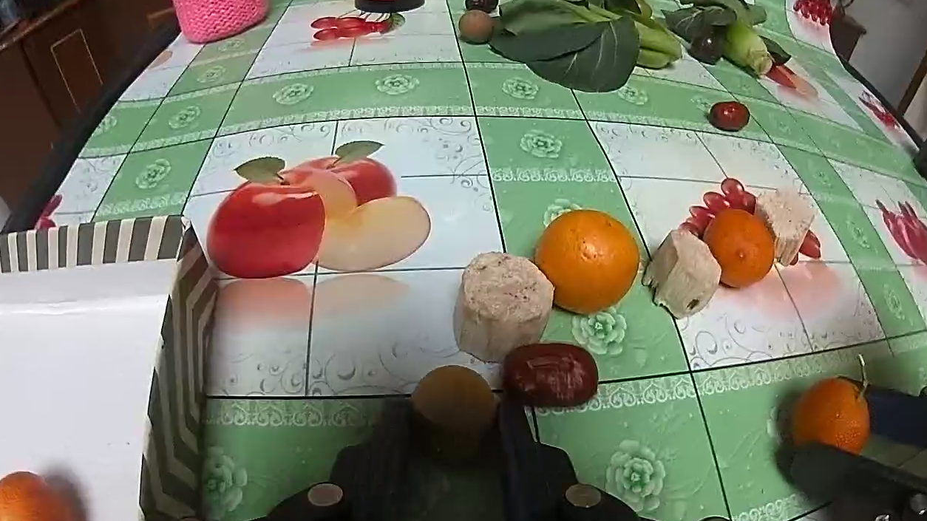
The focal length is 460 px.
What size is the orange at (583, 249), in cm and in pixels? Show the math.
True size ≈ 3.3 cm
Opposite edges: (566, 212), (610, 305)
Apparent size = √((610 − 566)² + (305 − 212)²) = 103 px
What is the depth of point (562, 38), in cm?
24.1
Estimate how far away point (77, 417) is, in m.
0.113
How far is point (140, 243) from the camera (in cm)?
12.4
